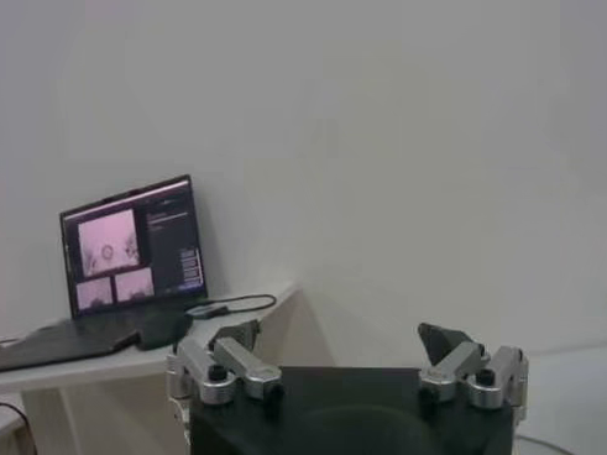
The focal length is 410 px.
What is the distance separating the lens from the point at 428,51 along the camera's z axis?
27.25 inches

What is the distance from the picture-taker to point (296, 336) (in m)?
0.825

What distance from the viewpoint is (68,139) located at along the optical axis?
99.0 cm

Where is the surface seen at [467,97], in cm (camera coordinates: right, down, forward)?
(28.0, -22.2, 67.7)

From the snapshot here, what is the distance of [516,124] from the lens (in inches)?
25.77

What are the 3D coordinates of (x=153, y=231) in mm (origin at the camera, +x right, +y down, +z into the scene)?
(-318, 9, 883)

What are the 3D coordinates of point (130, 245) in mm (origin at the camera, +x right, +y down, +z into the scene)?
(-376, 39, 905)

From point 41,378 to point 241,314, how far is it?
284mm

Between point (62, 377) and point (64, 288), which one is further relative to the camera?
point (64, 288)

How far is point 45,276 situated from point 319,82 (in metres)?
0.838

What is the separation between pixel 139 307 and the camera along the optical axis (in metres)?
0.882

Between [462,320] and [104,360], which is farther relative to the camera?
[462,320]

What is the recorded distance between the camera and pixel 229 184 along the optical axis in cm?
85.3

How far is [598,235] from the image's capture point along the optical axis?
626mm

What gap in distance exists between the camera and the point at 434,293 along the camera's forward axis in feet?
2.374

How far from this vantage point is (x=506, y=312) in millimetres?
683

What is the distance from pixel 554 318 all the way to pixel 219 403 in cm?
68.6

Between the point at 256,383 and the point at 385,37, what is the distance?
70.6cm

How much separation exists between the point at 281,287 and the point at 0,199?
81.4 cm

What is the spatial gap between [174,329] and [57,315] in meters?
0.644

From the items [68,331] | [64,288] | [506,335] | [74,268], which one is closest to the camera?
[506,335]

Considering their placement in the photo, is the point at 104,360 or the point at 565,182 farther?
the point at 565,182

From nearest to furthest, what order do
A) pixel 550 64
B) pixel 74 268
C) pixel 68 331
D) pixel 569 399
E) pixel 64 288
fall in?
1. pixel 569 399
2. pixel 550 64
3. pixel 68 331
4. pixel 74 268
5. pixel 64 288
